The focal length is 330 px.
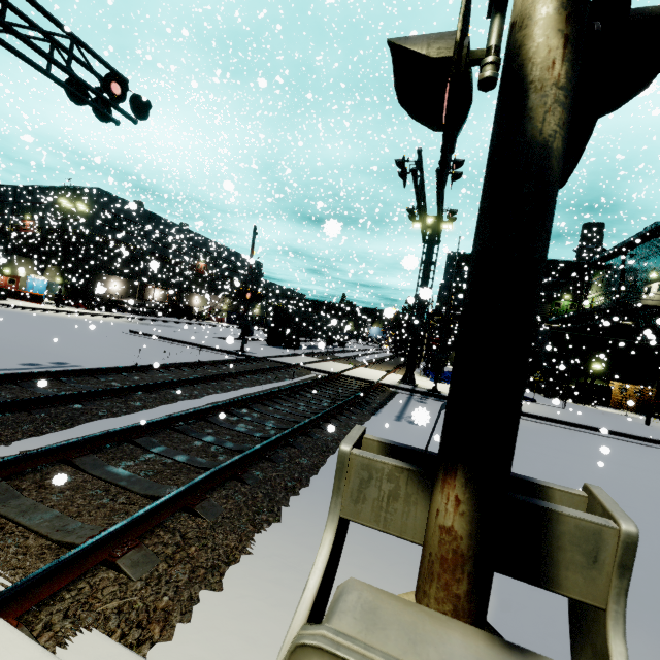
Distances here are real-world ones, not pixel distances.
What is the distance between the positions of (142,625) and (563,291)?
159 feet

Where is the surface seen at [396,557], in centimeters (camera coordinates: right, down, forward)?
(79, 270, 392)

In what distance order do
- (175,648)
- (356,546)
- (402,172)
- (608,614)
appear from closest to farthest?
(608,614)
(175,648)
(356,546)
(402,172)

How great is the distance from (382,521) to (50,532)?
4.00 metres

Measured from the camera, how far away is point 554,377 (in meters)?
23.5

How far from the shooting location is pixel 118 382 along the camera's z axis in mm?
9406

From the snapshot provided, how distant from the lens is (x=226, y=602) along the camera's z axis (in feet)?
9.62

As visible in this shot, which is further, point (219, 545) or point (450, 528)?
point (219, 545)

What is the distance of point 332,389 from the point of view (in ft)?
44.2

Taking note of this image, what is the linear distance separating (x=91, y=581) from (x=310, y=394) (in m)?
9.23

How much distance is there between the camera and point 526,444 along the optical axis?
1014 centimetres

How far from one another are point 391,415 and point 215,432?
630cm

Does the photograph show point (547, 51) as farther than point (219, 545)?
No

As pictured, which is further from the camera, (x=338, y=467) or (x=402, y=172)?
(x=402, y=172)

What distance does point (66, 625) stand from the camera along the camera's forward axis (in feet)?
7.94

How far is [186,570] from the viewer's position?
3154 millimetres

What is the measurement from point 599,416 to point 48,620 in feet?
73.6

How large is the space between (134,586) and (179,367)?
416 inches

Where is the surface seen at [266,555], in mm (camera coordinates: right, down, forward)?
(-695, 2470, 3617)

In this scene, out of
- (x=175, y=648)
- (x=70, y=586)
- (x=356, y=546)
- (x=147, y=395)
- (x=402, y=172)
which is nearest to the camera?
(x=175, y=648)

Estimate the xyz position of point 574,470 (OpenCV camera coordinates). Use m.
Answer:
(6.22, 3.57, 8.38)

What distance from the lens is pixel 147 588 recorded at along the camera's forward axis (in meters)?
2.87

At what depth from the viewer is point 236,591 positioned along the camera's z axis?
308cm
